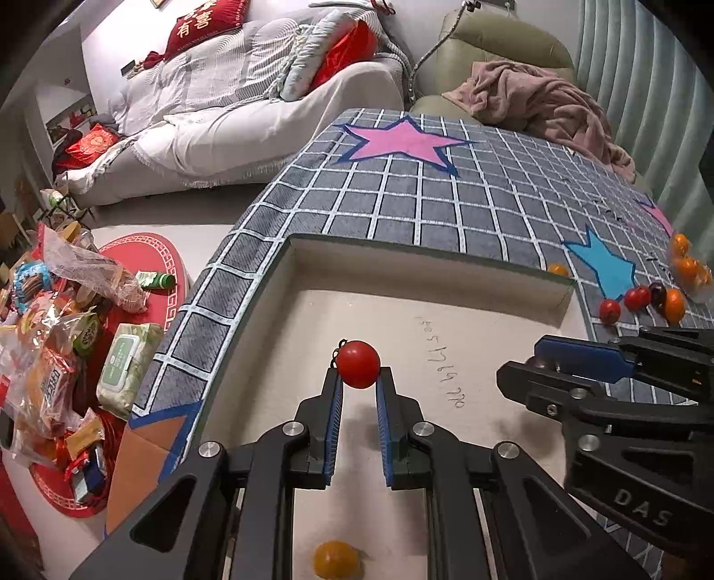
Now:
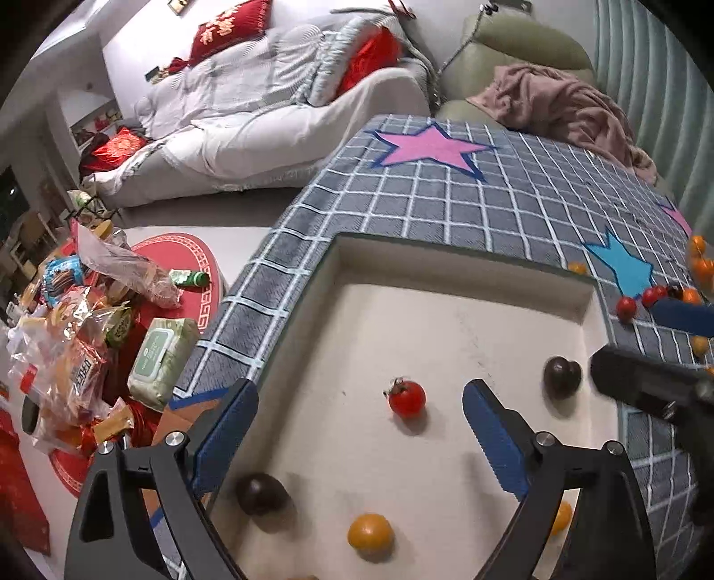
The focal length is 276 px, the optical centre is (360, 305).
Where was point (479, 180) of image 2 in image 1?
[453, 175]
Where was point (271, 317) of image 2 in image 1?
[228, 327]
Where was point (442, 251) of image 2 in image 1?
[409, 252]
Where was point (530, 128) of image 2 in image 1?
[507, 124]
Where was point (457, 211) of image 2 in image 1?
[428, 208]
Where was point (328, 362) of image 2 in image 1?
[287, 378]
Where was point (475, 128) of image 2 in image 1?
[450, 123]
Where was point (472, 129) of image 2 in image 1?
[446, 124]
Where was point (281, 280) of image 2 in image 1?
[239, 286]
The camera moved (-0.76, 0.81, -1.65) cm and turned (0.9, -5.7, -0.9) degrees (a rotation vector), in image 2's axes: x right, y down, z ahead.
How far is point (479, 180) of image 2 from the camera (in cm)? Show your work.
In image 1: (453, 175)
Lens distortion: too large to triangulate
Depth by eye ≈ 29.5 cm
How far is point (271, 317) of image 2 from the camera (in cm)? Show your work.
In image 1: (228, 327)
Lens distortion: too large to triangulate
Depth by eye ≈ 20.1 cm
